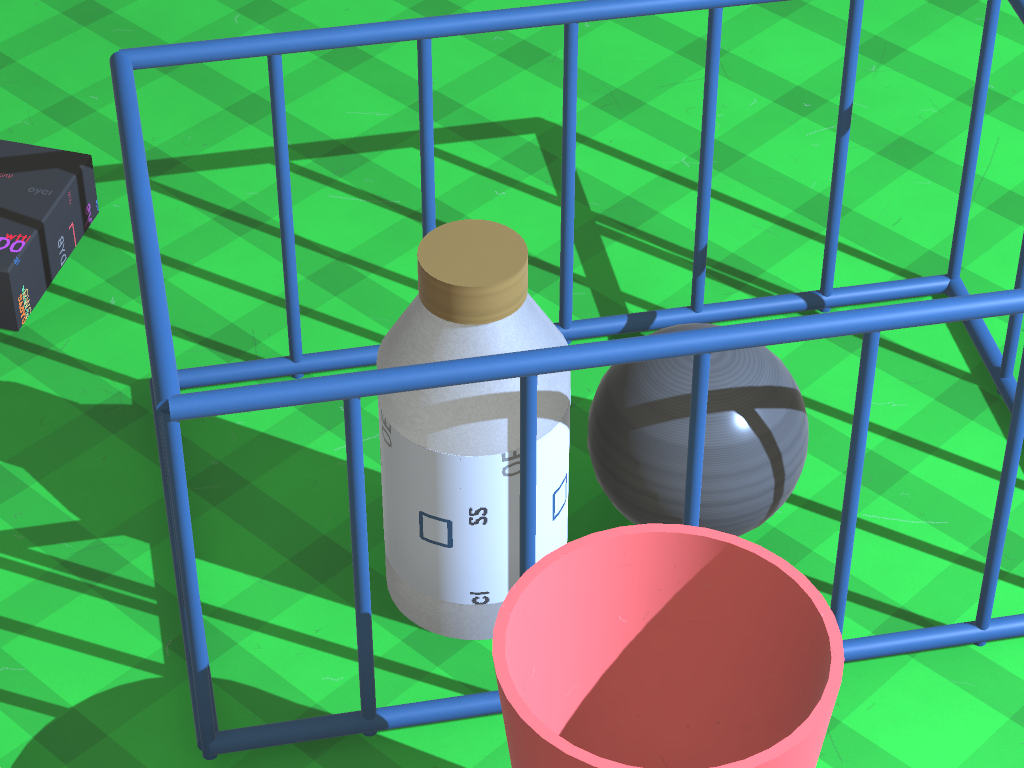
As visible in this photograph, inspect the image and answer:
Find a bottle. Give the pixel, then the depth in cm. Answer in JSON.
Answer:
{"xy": [467, 435], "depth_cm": 67.9}

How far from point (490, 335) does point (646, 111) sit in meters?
0.288

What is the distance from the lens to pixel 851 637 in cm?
73.3

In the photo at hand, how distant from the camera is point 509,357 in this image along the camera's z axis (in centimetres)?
62.4

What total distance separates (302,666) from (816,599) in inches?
7.48

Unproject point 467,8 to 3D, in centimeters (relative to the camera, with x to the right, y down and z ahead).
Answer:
(-1.8, -15.0, 99.5)

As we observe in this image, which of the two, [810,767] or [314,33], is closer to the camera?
[810,767]

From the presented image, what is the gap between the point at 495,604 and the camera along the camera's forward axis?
723 mm

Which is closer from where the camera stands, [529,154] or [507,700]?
[507,700]

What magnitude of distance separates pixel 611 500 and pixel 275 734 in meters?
0.126

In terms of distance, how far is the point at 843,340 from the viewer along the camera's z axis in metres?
0.837

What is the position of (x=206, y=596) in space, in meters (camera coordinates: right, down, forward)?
(-0.092, 0.064, 0.745)

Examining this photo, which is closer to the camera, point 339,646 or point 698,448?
point 698,448

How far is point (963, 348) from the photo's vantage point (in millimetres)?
834

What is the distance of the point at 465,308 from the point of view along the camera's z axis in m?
0.666

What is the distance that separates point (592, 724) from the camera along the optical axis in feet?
2.098

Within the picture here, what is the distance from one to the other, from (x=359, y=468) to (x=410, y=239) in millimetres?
253

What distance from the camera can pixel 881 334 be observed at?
83.9cm
